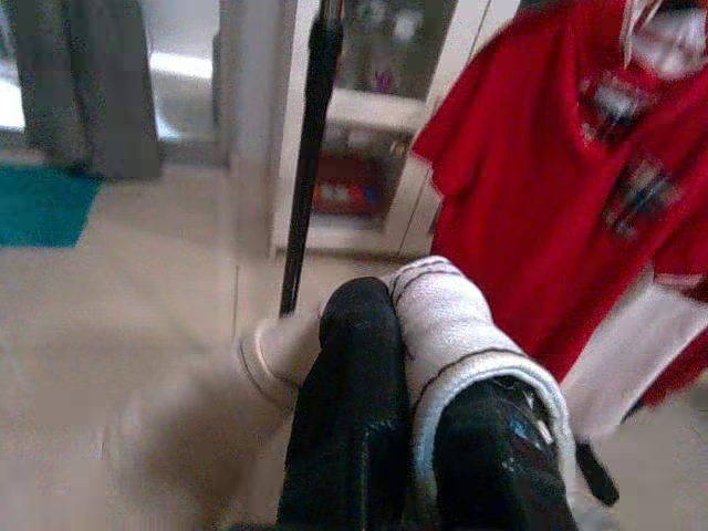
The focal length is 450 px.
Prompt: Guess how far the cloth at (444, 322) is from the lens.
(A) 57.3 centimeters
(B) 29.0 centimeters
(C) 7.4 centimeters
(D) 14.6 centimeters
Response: C

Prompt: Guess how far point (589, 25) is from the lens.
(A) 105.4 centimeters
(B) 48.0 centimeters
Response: B

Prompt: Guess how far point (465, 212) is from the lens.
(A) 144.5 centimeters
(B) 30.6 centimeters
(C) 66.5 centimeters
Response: C

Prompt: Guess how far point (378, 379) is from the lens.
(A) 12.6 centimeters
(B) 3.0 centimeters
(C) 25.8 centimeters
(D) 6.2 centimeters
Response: D

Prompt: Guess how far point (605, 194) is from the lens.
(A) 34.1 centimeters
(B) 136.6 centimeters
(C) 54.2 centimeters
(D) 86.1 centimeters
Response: C

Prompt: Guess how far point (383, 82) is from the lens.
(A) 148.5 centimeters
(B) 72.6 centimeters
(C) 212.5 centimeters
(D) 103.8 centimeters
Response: D

